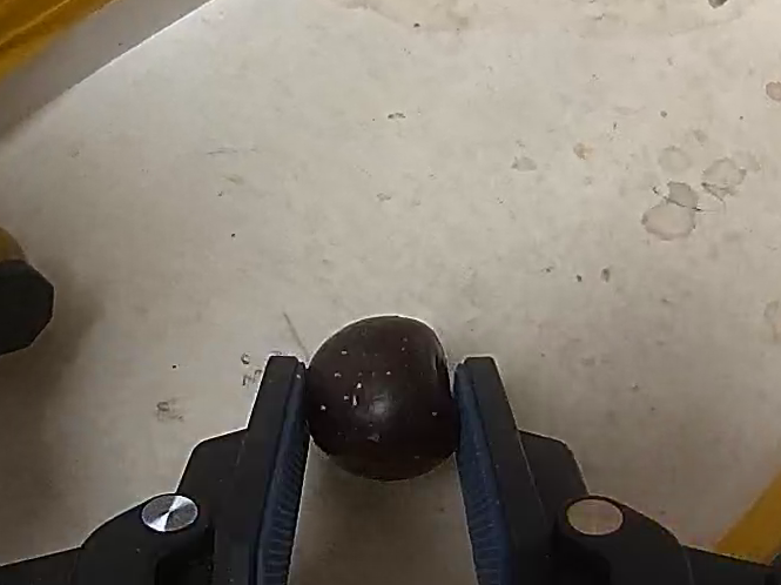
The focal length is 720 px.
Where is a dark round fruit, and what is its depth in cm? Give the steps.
Position in the image: (379, 405)
Edges: (363, 320), (393, 479)
Size in pixels = sqrt((393 - 363)**2 + (479 - 320)**2) = 162 px
Physical size ~ 2.7 cm
Depth = focal length * physical size / size in pixels = 720 * 2.7 / 162 = 12.0 cm
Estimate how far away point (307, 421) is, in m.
0.116
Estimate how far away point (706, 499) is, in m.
0.119
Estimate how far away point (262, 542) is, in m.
0.076
